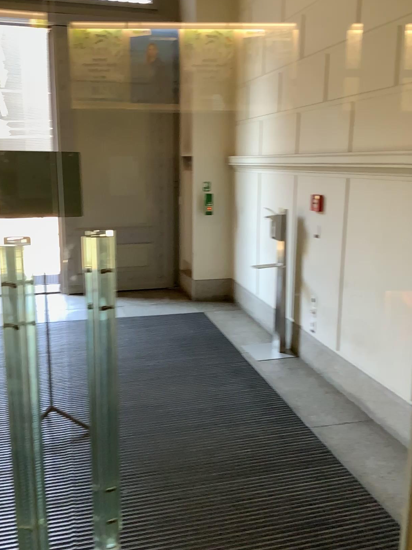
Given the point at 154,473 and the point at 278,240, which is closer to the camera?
the point at 154,473

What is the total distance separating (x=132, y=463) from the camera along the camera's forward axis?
3.20 m

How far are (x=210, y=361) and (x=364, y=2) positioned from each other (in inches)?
120

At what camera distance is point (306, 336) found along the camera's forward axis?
460 cm

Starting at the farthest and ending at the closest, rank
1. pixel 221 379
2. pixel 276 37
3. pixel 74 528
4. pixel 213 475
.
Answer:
pixel 276 37 > pixel 221 379 > pixel 213 475 > pixel 74 528

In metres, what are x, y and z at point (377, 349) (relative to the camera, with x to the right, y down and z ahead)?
(1.14, 0.49, 3.58)

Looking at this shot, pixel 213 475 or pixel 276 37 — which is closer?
pixel 213 475

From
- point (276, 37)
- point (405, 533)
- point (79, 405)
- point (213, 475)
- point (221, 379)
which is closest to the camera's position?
point (405, 533)

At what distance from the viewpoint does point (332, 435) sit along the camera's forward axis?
3.54 m

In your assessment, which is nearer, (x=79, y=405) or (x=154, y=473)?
(x=154, y=473)

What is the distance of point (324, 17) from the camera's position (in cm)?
403

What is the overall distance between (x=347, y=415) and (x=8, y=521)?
2270mm

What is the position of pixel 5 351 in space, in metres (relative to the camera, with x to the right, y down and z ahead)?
(-0.59, 0.23, 1.60)

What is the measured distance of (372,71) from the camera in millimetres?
3460

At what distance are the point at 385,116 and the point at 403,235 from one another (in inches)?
29.8

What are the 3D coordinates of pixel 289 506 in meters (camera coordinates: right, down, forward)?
(0.43, 1.20, 2.82)

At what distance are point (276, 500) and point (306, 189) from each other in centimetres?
252

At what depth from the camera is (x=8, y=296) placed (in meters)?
1.57

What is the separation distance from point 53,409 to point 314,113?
2.97 meters

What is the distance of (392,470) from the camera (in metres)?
3.12

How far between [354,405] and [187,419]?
1.21 metres

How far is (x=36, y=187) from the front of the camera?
326 centimetres

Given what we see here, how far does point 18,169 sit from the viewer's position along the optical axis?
10.6 feet
